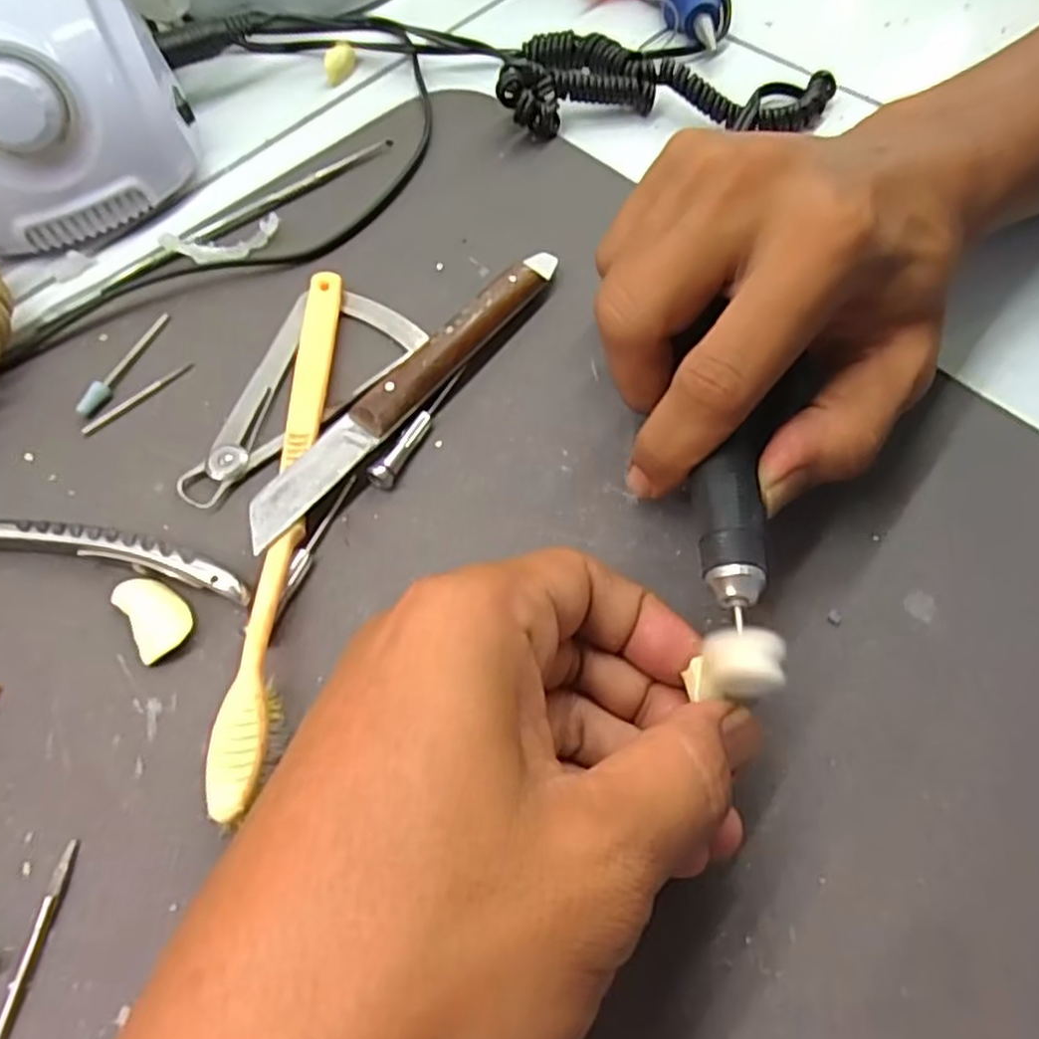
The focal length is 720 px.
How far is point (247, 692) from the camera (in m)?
0.221
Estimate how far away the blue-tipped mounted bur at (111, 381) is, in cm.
26.3
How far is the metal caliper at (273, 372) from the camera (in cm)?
25.5
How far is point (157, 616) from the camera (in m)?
0.210
